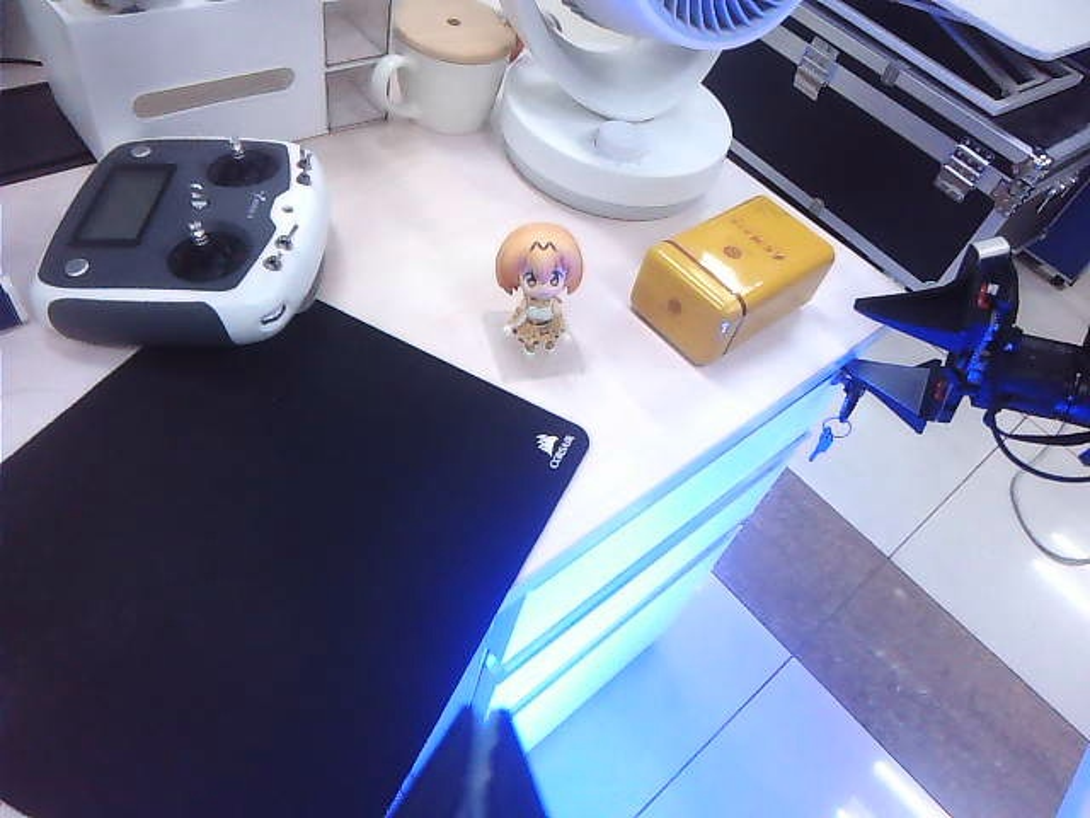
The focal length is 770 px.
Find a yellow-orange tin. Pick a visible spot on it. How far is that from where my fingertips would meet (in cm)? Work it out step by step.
Where the fingertips would meet: at (484, 721), depth ≈ 9.5 cm
Yellow-orange tin: at (733, 276), depth ≈ 54.4 cm
Forward = object depth - fingertip depth = 54.4 - 9.5 = 44.9 cm
Right of the fingertips ≈ 13.1 cm
Down from the fingertips ≈ -13.2 cm
Straight-line distance = √(forward² + right² + down²) = √(44.9² + 13.1² + (-13.2)²) = 48.6 cm
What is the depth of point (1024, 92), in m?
1.588
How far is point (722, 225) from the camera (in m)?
0.580
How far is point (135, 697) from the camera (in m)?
0.356
